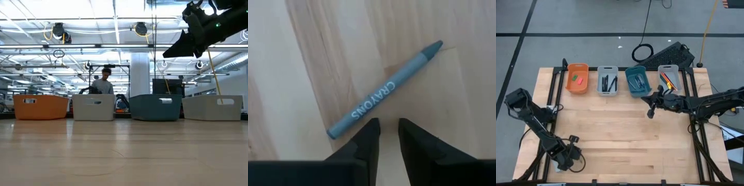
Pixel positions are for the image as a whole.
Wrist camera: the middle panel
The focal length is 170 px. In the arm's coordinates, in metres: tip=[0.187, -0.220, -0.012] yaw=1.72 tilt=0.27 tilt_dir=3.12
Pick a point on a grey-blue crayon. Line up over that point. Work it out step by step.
Grey-blue crayon: pixel (385, 91)
Spot straight below the gripper: (389, 126)
Gap right in the picture ≈ -0.004 m
Gap up in the picture ≈ 0.024 m
Picture right, in the arm's axes = (cos(yaw), sin(yaw)) = (cos(1.72), sin(1.72)) = (-0.149, 0.989)
Picture up, in the arm's axes = (-sin(yaw), cos(yaw)) = (-0.989, -0.149)
Move = gap right × picture right + gap up × picture up = -0.004 × (-0.149, 0.989) + 0.024 × (-0.989, -0.149) = (-0.023, -0.008) m
New position = tip + move = (0.187, -0.220) + (-0.023, -0.008) = (0.164, -0.228) m
Length of the move = √((-0.023)² + (-0.008)²) = 0.024 m
Lined up before moving (within 0.02 m)? 0.024 ≥ 0.02, so no
